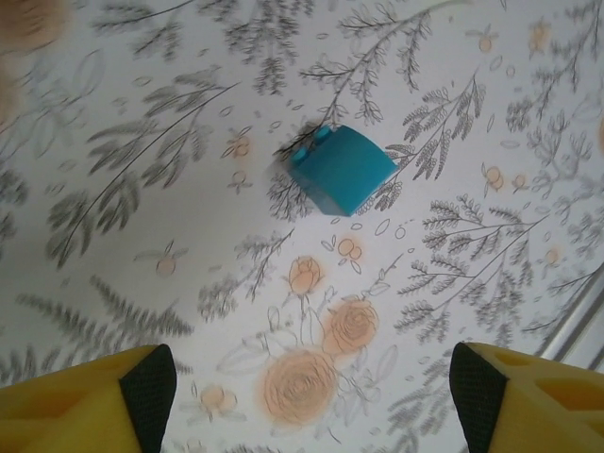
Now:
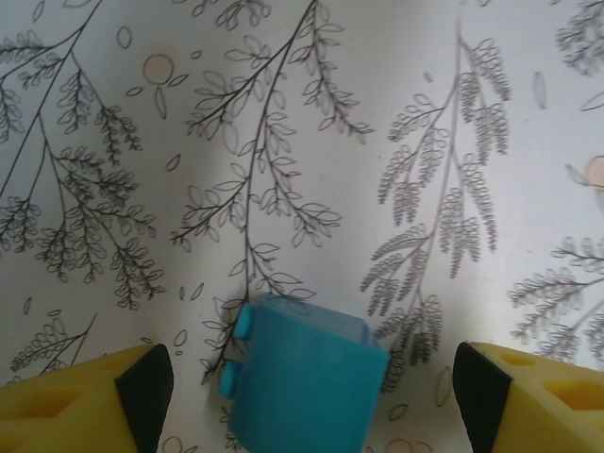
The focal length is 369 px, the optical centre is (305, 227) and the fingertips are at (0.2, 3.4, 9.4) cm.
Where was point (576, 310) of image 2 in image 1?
[452, 227]
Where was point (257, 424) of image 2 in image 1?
[322, 171]
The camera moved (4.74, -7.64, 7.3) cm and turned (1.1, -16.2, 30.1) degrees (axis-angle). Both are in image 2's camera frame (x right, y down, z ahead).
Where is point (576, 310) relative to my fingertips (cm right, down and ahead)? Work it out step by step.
Same point in image 1: (452, 227)
Lens distortion: small
With the camera's turn undone = (452, 227) rotated by (-1.1, 16.2, -30.1) degrees = (564, 118)
Disparity in y = 118 - 310 = -192 px
Pixels from centre = 118 - 227 = -109 px
Depth = (focal length × move down - pixels from centre × move ahead) / disparity = (369 × (-7.64) - (-109) × 7.3) / (-192) = (-2819.16 - (-795.7)) / (-192) = -2023.46 / (-192) = 10.5 cm
Right of the camera = (x - centre x) × depth / focal length = (576 - 305) × 10.5 / 369 = 7.7 cm
Down from the camera = (y - centre y) × depth / focal length = (310 - 227) × 10.5 / 369 = 2.4 cm
Offset = (right, down, depth) - fingertips = (7.7, 2.4, 10.5) - (0.2, 3.4, 9.4) = (7.5, -1.0, 1.1) cm
Would closing now pinch that exact spot? no
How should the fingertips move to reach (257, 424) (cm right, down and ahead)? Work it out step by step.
Same point in image 1: (322, 171)
Lens distortion: small
With the camera's turn undone = (322, 171) rotated by (-1.1, 16.2, -30.1) degrees = (395, 147)
Disparity in y = 147 - 424 = -277 px
Pixels from centre = 147 - 227 = -80 px
Depth = (focal length × move down - pixels from centre × move ahead) / disparity = (369 × (-7.64) - (-80) × 7.3) / (-277) = (-2819.16 - (-584)) / (-277) = -2235.16 / (-277) = 8.1 cm
Right of the camera = (x - centre x) × depth / focal length = (257 - 305) × 8.1 / 369 = -1.1 cm
Down from the camera = (y - centre y) × depth / focal length = (424 - 227) × 8.1 / 369 = 4.3 cm
Offset = (right, down, depth) - fingertips = (-1.1, 4.3, 8.1) - (0.2, 3.4, 9.4) = (-1.3, 0.9, -1.3) cm
Would closing now pinch that exact spot? yes
